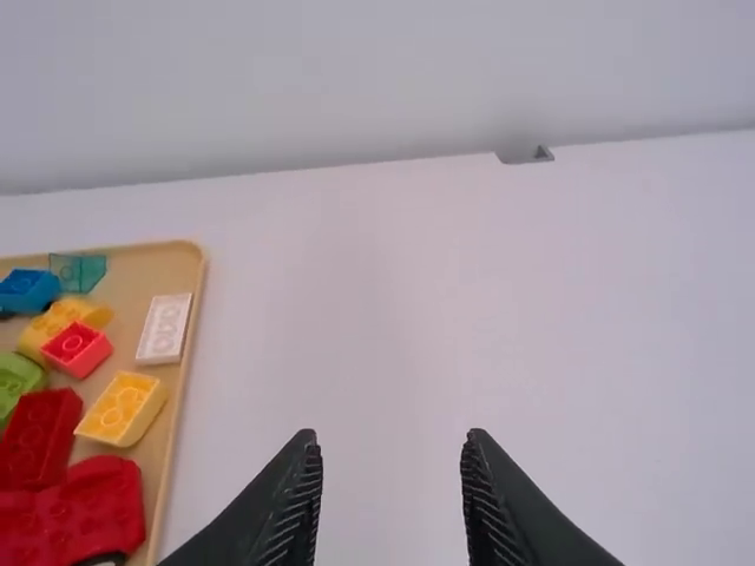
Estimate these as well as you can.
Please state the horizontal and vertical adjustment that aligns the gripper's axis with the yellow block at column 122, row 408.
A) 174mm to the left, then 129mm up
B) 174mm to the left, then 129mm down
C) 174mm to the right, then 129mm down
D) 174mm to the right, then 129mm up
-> B
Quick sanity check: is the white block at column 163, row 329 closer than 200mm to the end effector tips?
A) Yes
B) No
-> B
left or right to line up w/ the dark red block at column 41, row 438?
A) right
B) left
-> B
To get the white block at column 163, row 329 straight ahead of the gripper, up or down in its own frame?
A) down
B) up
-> A
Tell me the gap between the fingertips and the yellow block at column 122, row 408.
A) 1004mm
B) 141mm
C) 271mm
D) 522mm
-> C
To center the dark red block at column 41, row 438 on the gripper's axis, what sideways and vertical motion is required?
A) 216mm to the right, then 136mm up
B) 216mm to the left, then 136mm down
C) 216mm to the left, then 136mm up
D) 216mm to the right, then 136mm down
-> B
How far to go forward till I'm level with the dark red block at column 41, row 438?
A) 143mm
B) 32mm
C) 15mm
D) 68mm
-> A
